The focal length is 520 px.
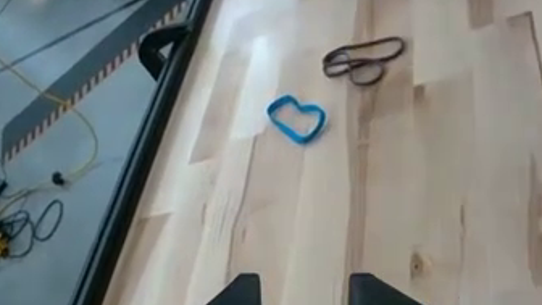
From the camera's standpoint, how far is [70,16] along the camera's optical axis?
162.08 inches

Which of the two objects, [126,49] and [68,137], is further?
[126,49]

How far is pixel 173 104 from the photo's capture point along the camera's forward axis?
59.2 cm

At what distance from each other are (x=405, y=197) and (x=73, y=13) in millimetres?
4254

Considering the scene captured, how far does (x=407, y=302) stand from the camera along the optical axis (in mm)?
88

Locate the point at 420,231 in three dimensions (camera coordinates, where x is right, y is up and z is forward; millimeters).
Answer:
(92, -49, 323)

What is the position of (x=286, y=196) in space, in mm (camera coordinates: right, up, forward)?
(12, -34, 405)

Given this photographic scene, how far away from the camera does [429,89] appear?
0.40 m

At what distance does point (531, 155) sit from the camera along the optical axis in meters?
0.32

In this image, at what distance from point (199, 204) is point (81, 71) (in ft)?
10.24

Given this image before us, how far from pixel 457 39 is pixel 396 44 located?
5.3 cm

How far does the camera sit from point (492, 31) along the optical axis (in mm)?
400

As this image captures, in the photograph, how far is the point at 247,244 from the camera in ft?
1.30

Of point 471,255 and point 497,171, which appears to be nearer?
point 471,255

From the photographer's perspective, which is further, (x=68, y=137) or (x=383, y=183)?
(x=68, y=137)

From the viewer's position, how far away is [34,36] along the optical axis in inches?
170.65
